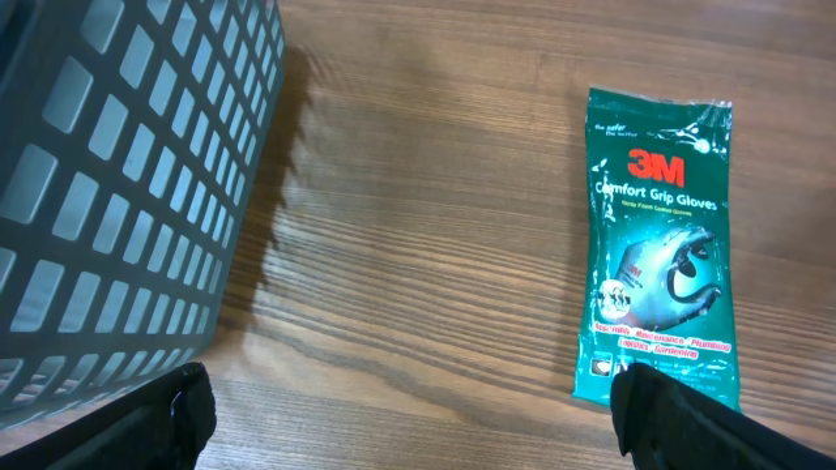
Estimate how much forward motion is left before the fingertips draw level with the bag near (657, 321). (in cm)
21.1 centimetres.
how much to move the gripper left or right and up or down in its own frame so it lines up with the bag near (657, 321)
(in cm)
19.7 centimetres to the right and 14.5 centimetres down.
